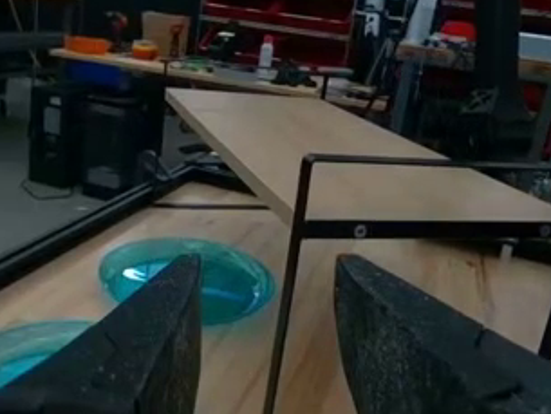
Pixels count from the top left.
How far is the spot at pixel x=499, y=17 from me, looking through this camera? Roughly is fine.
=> Around 28 inches
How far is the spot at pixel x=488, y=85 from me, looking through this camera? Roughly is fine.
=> Around 28 inches
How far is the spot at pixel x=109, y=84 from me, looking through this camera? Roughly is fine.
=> Around 123 inches
